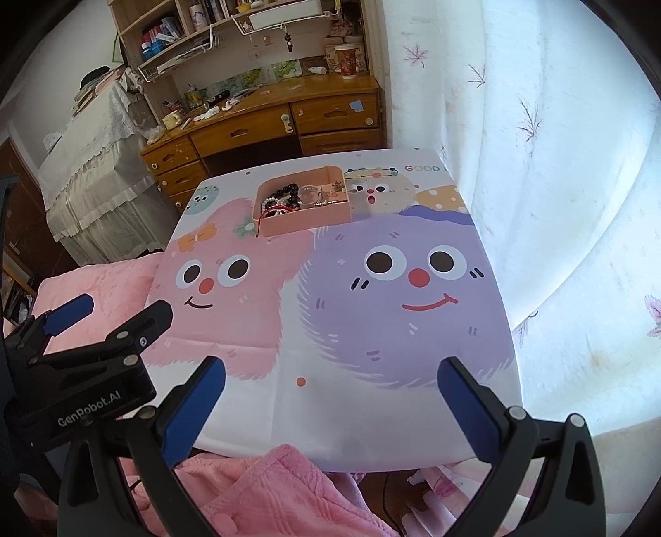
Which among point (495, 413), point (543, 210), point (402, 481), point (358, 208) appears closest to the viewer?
point (495, 413)

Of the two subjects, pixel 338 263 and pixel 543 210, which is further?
pixel 338 263

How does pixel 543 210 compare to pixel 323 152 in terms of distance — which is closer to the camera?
pixel 543 210

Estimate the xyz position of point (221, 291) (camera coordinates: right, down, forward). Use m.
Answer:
(-0.192, 0.013, 0.411)

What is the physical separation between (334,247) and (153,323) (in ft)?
1.095

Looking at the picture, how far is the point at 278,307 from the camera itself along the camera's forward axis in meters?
0.377

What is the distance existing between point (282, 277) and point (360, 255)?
0.428 ft

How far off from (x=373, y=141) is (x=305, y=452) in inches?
41.67

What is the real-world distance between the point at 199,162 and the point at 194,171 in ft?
0.204

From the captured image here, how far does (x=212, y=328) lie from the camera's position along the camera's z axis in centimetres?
37.7

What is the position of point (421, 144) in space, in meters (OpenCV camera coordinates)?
(0.239, -0.376, 0.573)

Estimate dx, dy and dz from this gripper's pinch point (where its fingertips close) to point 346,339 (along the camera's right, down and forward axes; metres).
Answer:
(0.018, 0.038, 0.206)

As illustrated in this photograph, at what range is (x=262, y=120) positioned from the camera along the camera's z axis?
0.841 m

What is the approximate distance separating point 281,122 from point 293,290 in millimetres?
822

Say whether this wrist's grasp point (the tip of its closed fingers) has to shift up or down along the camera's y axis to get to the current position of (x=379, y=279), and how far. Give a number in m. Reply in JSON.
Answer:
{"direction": "up", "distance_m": 0.045}

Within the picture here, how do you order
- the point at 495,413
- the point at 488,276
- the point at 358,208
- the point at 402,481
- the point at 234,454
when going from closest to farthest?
the point at 495,413 < the point at 234,454 < the point at 488,276 < the point at 358,208 < the point at 402,481

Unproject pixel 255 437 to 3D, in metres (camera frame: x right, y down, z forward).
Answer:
(-0.101, 0.204, 0.281)

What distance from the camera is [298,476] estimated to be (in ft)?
0.591

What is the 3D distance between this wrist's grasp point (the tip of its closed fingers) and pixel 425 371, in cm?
21.8

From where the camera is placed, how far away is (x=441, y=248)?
38.8cm

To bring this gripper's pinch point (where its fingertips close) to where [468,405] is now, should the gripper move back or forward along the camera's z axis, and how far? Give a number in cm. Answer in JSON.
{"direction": "back", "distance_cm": 5.2}

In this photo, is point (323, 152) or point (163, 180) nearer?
point (323, 152)

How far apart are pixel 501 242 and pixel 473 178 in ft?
0.482

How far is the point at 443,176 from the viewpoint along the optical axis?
485mm

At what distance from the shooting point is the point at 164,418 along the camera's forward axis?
6.0cm

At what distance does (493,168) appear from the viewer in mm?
277

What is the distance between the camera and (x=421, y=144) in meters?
0.575
